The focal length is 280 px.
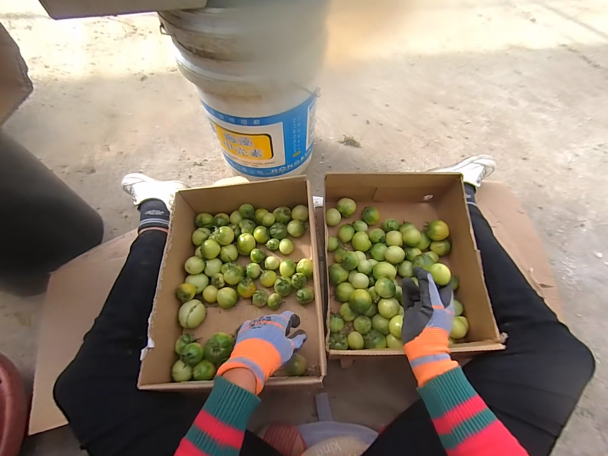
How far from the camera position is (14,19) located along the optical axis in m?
1.231

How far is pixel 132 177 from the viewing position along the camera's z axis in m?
0.700

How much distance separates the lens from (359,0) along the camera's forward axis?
4.878 ft

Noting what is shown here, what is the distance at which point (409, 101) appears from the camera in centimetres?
98.2

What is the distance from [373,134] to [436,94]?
32.6cm

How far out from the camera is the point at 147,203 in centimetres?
64.8

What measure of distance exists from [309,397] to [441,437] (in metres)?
0.254

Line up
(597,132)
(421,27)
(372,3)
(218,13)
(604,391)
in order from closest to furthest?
(218,13)
(604,391)
(597,132)
(421,27)
(372,3)

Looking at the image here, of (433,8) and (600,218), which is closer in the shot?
(600,218)

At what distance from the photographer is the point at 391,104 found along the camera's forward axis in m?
0.978

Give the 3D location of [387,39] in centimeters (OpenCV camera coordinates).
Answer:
(38.7, -87.5, 127.9)

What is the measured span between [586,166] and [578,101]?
1.047 ft

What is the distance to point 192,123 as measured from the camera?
0.921 meters

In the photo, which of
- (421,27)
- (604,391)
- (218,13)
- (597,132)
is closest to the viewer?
(218,13)

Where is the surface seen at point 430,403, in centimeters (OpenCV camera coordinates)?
(16.2, 22.4, 35.2)

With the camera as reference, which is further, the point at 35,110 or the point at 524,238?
the point at 35,110

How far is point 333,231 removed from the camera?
0.608m

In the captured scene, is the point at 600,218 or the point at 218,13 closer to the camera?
the point at 218,13

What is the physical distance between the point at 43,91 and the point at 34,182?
0.716 meters

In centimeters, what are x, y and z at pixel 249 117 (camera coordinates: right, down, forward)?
(-11.2, -22.8, 56.5)

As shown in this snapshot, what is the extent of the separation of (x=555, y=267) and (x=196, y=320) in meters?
0.852

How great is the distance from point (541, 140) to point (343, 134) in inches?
25.19

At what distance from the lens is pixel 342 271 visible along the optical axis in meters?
0.538
